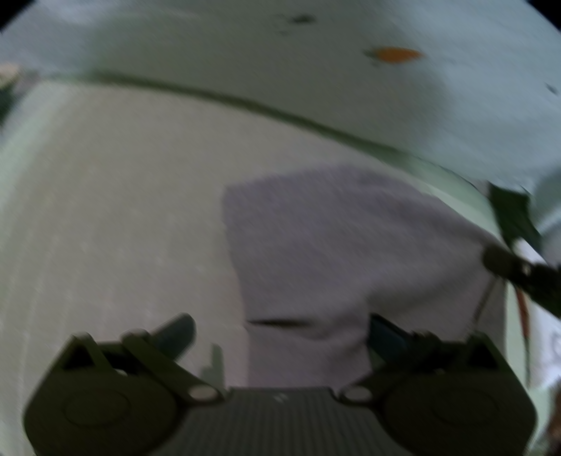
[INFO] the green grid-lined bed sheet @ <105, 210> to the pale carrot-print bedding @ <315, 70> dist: 28.8 centimetres
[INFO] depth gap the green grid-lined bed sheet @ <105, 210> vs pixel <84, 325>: 5.8 centimetres
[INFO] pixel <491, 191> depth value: 50.1 centimetres
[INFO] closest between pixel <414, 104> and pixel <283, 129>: Pixel <414, 104>
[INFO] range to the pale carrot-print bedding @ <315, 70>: 25.9 centimetres
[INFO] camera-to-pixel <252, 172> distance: 30.9 centimetres
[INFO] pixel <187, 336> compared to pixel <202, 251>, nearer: Pixel <187, 336>
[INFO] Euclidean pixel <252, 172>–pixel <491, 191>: 63.7 centimetres
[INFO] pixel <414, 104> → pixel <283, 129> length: 20.4 centimetres
